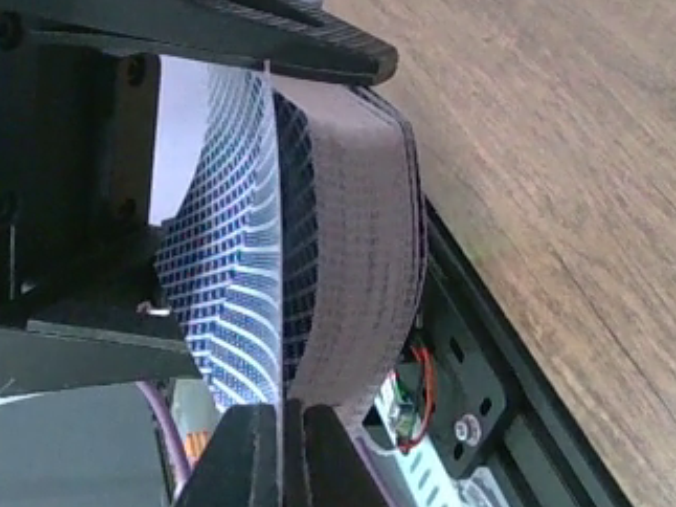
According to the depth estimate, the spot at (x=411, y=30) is 50.4cm from the camera.
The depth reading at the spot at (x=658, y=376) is 34.2cm.
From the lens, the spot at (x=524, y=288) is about 41.3cm away.
